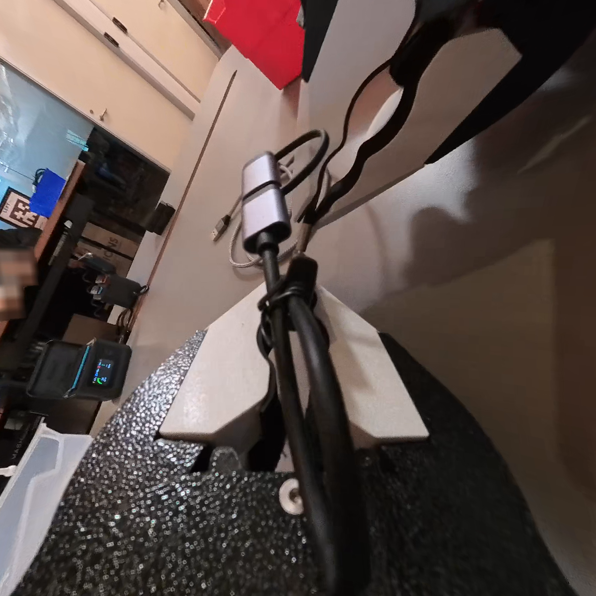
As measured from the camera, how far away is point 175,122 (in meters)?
3.856

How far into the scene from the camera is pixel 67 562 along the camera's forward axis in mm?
42

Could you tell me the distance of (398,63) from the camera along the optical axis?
118 mm

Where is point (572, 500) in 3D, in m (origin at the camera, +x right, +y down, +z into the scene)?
(0.085, 0.063, 0.084)

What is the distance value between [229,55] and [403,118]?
0.731 m

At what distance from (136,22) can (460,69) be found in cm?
517.2

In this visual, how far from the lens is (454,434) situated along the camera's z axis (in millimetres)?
64

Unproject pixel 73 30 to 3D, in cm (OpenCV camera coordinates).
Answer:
(-248.2, -294.2, 305.9)

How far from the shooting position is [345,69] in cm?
10.2

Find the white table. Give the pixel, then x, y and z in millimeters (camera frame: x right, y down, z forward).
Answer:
[495,229], at (90, -31, 128)

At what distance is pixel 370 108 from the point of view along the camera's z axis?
22.4cm

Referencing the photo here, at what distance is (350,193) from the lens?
0.439 feet

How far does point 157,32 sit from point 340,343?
532.1 cm

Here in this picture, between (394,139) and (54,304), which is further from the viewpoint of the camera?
(54,304)

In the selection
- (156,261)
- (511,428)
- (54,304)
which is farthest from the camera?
(54,304)

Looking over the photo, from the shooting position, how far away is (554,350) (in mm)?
100

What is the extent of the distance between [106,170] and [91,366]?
156.59 inches

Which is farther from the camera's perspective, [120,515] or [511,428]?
[511,428]
